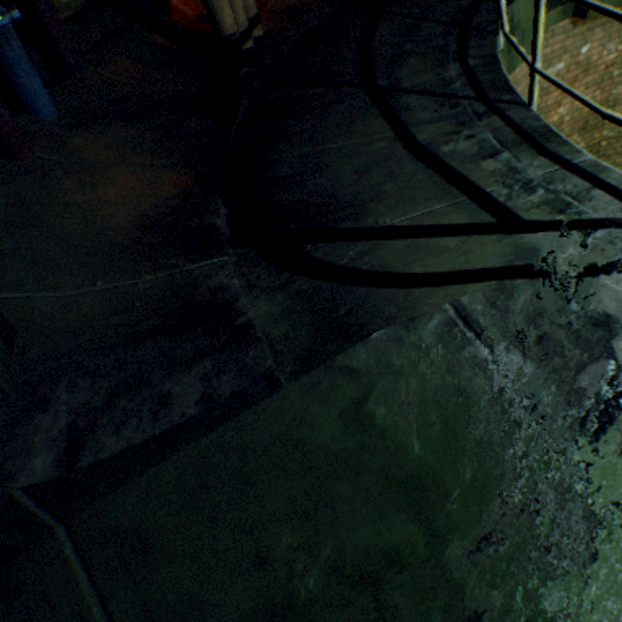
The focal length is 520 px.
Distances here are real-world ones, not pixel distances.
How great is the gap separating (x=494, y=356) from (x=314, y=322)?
738mm

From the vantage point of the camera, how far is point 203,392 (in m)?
1.90

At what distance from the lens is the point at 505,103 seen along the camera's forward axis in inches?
128

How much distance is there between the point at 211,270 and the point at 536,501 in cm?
161

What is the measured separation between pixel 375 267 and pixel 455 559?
1221 millimetres

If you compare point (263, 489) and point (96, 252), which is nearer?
point (263, 489)

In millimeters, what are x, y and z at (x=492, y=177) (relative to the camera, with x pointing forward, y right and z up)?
(2679, 982, 720)

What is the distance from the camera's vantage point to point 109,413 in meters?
1.87

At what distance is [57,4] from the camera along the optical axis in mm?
4185

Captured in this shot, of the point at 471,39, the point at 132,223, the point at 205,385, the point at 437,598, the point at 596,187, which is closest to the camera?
the point at 437,598

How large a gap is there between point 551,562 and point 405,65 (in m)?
3.68

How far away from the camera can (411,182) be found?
9.20 ft

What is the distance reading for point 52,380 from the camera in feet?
6.51

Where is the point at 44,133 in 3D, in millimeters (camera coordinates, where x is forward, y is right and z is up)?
(3377, -1690, 1146)

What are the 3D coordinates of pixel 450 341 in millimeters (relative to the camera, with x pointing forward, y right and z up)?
(2015, 554, -115)

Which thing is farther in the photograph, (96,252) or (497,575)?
(96,252)

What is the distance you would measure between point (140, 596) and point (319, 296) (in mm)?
1249

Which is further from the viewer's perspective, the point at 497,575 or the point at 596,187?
the point at 596,187

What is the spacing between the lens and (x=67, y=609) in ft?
5.40

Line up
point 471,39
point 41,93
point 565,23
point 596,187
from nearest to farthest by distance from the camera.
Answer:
point 596,187, point 41,93, point 471,39, point 565,23

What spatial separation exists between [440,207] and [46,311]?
188cm

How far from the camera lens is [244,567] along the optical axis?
1.63 meters

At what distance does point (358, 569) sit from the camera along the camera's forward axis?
1.57 m
